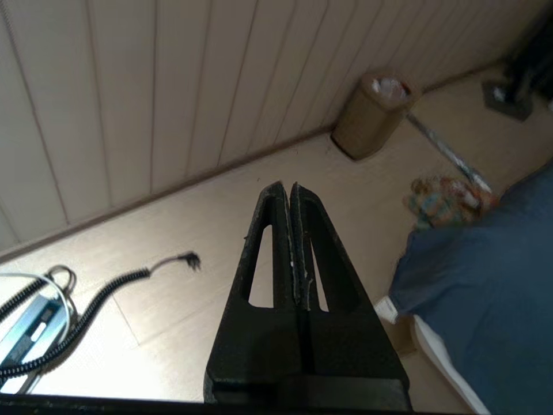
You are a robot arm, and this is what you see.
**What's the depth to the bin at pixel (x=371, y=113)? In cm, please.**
137.5 cm

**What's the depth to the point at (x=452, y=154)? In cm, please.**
172.6 cm

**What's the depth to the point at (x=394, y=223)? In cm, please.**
147.2 cm

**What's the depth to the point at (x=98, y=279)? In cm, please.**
106.6 cm

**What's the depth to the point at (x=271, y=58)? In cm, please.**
98.6 cm

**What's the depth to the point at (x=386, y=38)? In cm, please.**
125.8 cm

